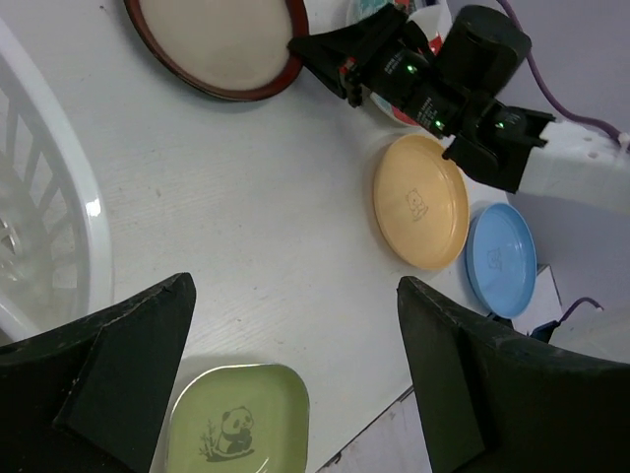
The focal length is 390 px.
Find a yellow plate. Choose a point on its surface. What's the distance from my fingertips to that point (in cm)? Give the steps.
Where the fingertips would meet: pixel (293, 283), depth: about 14.9 cm
Yellow plate: pixel (420, 196), depth: about 58.4 cm
Ahead = object depth - fingertip depth = 58.4 - 14.9 = 43.5 cm
Right of the fingertips: about 17.7 cm
Down from the fingertips: about -8.3 cm
Total distance = sqrt(ahead^2 + right^2 + down^2) = sqrt(43.5^2 + 17.7^2 + (-8.3)^2) = 47.7 cm
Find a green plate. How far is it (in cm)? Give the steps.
Location: (239, 421)
Edges: (171, 418), (308, 418)
Apparent span = 308 - 171 = 137 px
Physical span: about 13.7 cm
Depth = focal length * physical span / apparent span = 390 * 13.7 / 137 = 39.0 cm
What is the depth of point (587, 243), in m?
0.715
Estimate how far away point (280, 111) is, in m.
0.463
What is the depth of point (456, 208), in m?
0.613
